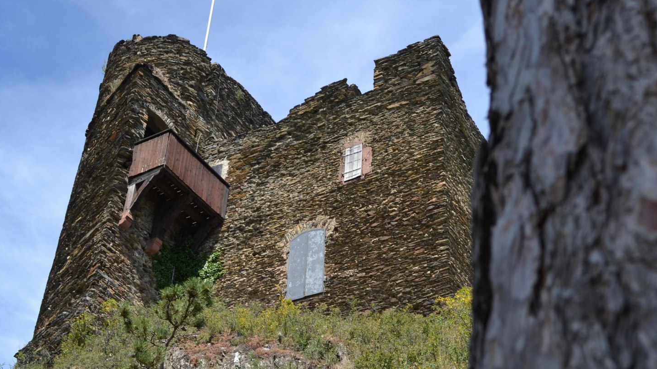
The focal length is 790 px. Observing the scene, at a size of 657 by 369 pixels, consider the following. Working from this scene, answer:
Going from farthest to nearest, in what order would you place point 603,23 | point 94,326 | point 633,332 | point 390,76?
point 390,76 → point 94,326 → point 603,23 → point 633,332

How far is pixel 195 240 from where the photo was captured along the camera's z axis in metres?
16.8

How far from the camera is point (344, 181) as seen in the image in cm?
1536

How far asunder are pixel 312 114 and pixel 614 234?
16.1 m

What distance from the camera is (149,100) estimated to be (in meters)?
17.7

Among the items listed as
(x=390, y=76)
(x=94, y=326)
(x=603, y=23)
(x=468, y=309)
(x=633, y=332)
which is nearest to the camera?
(x=633, y=332)

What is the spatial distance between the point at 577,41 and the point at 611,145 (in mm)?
182

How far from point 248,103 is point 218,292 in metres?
7.51

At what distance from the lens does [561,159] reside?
1005 millimetres

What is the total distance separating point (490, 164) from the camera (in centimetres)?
114

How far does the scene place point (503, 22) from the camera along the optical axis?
1.21 metres

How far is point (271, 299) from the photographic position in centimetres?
1457

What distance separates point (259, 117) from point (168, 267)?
284 inches

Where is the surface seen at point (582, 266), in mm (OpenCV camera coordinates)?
(301, 98, 931)

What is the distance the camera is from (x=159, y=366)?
29.9 ft

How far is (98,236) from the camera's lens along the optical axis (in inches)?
594

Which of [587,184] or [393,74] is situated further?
[393,74]

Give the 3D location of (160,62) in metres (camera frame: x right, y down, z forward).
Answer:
(-4.16, -3.02, 19.88)

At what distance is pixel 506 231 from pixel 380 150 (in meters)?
14.2

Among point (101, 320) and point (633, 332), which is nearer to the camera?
point (633, 332)

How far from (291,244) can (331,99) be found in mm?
3498

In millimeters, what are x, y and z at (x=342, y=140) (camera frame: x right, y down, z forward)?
(291, -888, 16015)

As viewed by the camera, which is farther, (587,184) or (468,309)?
(468,309)
